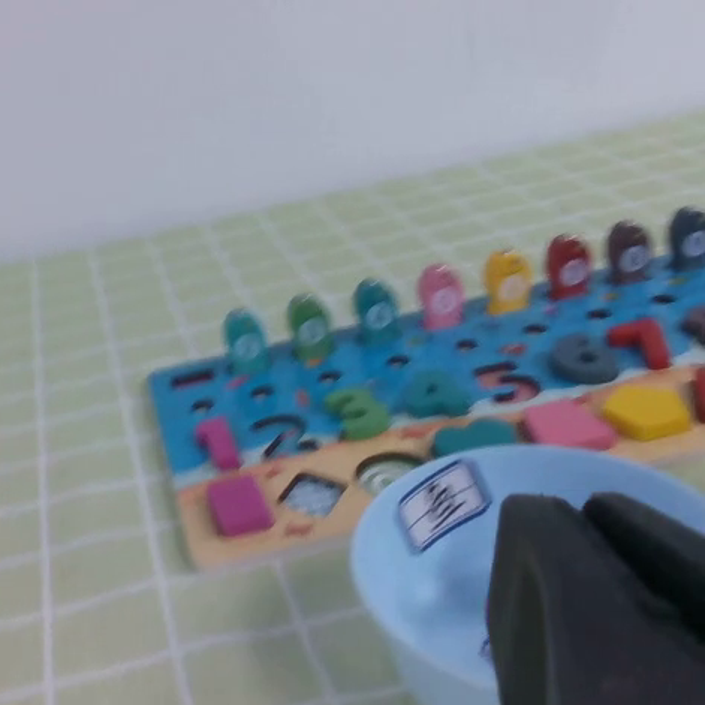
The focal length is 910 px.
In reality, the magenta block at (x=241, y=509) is 2.4 centimeters wide.
